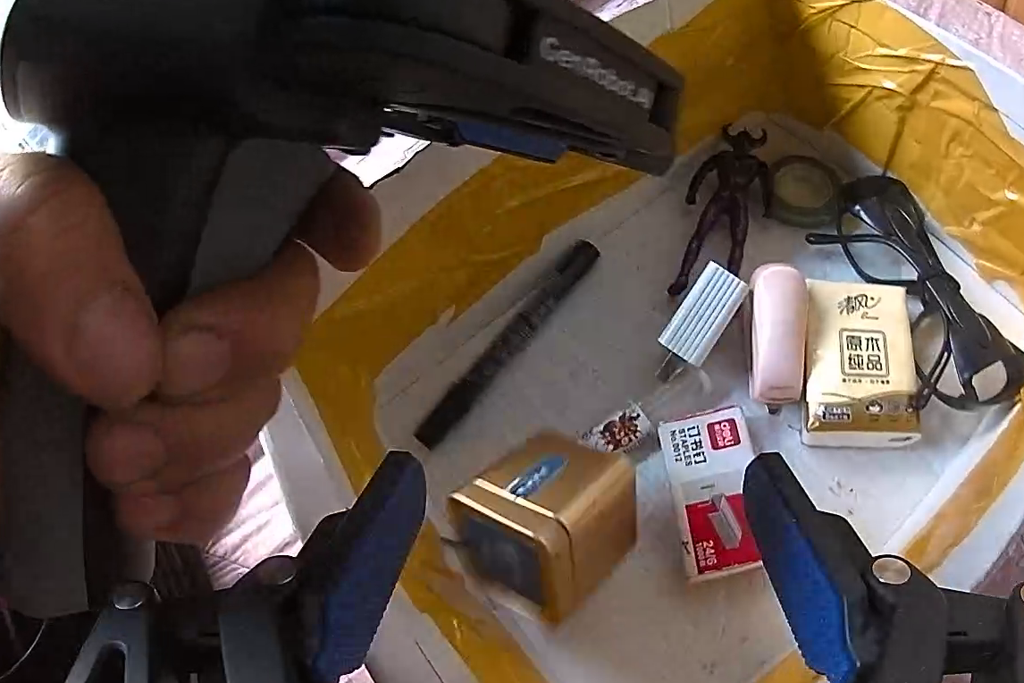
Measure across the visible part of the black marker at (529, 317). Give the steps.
Physical span ~ 13.4 cm
Edges: (422, 444), (591, 244)
Apparent span = sqrt((591 - 422)**2 + (444 - 244)**2) = 262 px
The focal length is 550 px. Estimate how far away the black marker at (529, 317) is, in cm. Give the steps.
Depth = focal length * physical span / apparent span = 550 * 13.4 / 262 = 28.1 cm
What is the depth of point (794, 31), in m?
0.253
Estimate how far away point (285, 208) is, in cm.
8.7
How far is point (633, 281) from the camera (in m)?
0.286
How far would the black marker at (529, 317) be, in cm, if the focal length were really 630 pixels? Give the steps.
Depth = focal length * physical span / apparent span = 630 * 13.4 / 262 = 32.2 cm
